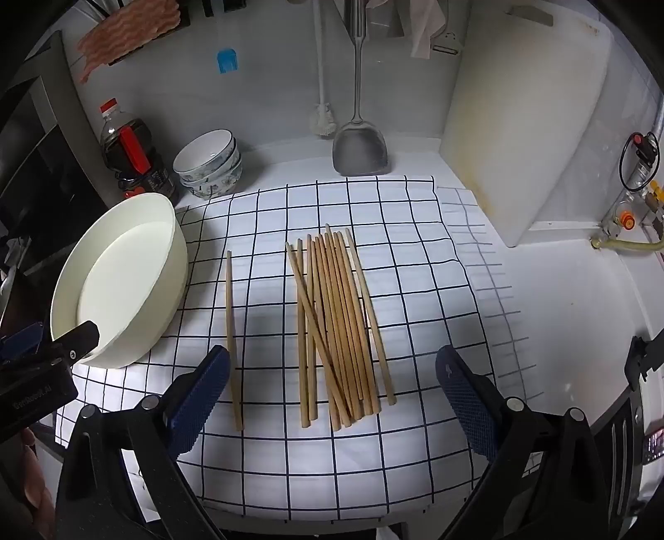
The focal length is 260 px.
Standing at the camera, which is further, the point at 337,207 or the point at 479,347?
the point at 337,207

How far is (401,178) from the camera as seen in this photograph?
1.223 feet

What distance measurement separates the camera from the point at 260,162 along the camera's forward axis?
45.3cm

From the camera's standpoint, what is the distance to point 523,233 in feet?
1.01

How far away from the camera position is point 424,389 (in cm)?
24.1

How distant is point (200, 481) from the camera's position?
0.18 metres

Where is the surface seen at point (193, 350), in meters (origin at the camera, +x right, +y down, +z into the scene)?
(-0.171, 0.082, 0.269)

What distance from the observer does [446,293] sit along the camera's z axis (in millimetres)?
296

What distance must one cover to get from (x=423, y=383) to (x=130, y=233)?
517 millimetres

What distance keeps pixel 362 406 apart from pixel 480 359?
0.479ft

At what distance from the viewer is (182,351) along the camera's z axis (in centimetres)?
26.8

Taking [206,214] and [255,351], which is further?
[206,214]

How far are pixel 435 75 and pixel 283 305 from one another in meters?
0.48

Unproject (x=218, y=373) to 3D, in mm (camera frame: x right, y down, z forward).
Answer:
(-48, 38, 95)

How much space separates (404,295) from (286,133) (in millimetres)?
367

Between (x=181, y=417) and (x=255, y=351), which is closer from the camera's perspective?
(x=181, y=417)

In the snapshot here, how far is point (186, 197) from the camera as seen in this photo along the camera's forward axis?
42.9cm
